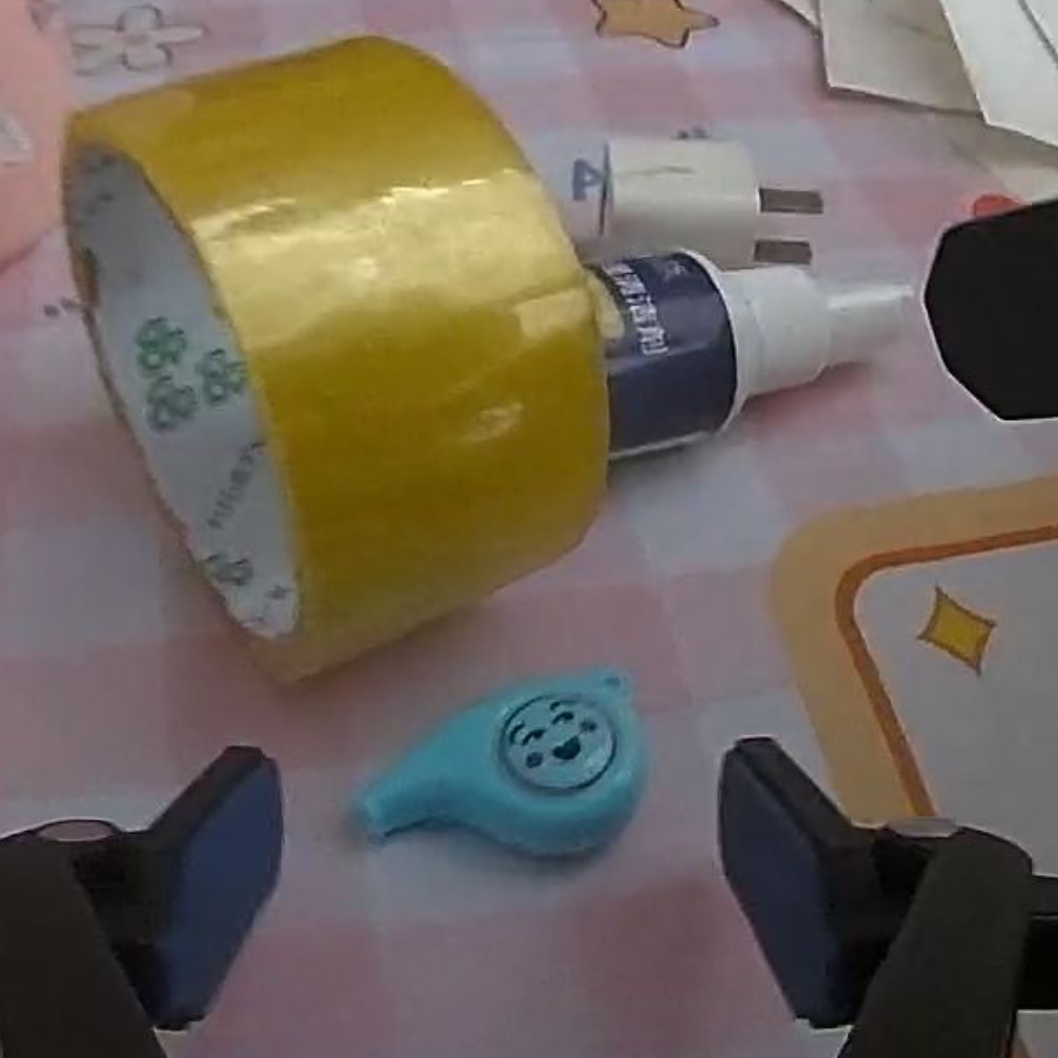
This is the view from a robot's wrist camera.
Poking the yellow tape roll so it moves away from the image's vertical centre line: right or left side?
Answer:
Right.
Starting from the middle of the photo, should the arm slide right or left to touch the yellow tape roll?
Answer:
Left.
